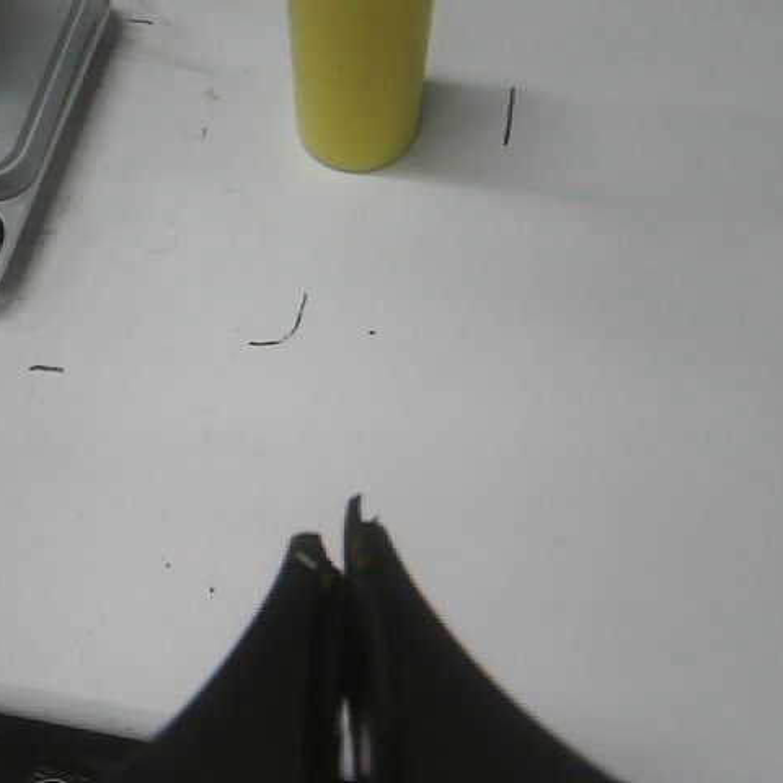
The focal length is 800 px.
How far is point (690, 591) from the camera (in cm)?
31.9
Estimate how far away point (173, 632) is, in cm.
31.7
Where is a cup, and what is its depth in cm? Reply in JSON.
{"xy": [358, 49], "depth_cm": 32.5}
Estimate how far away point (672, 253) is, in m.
0.38
